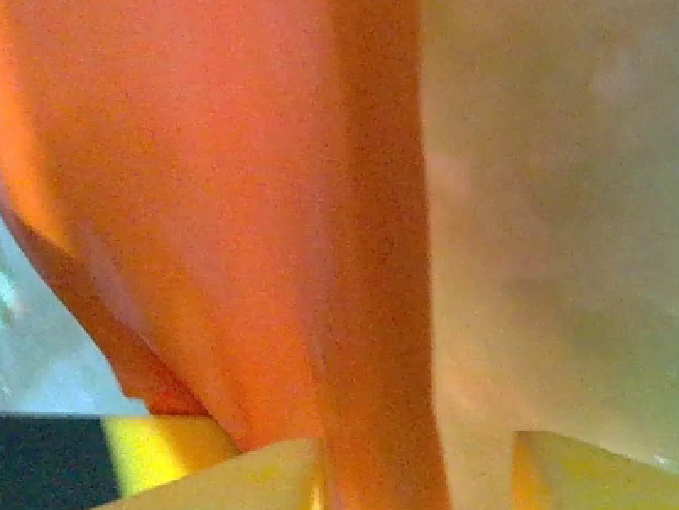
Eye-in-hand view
| farthest of the point at (394,385) and the point at (662,264) | point at (394,385) |
| farther from viewpoint the point at (453,368) vs the point at (88,466) | point at (88,466) |
| true distance the point at (338,341) to the point at (203,368) (millimeters) | 62 |
| the point at (203,368) depth estimate (millimeters) | 178 |
